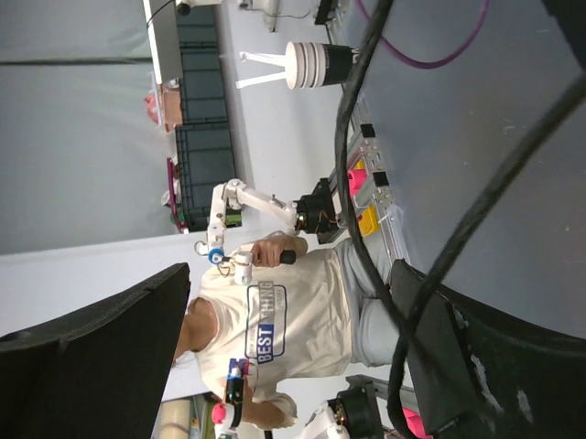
how far away is the point at (552,30) from the camera in this shot
Answer: 0.34 m
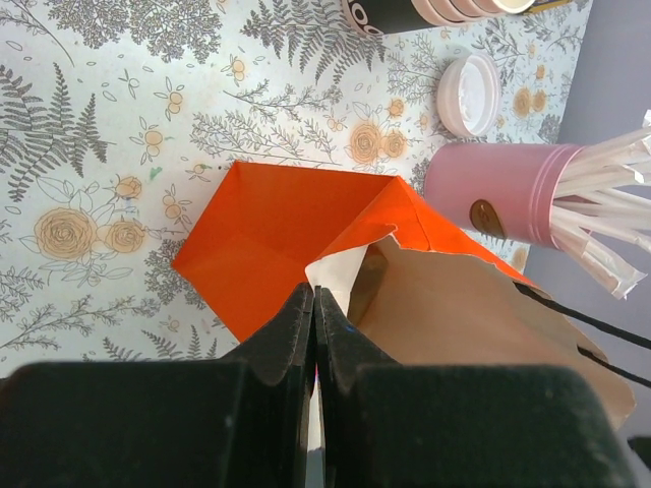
how far away is the point at (495,48) from the camera in this shot
Answer: 0.50 m
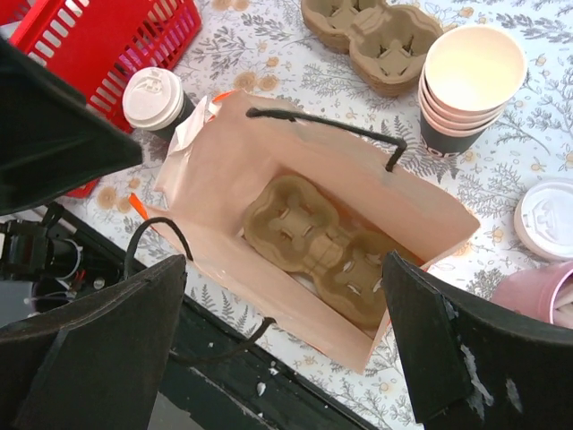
how far away is the point at (228,378) from the camera in this shot
Answer: 0.48 m
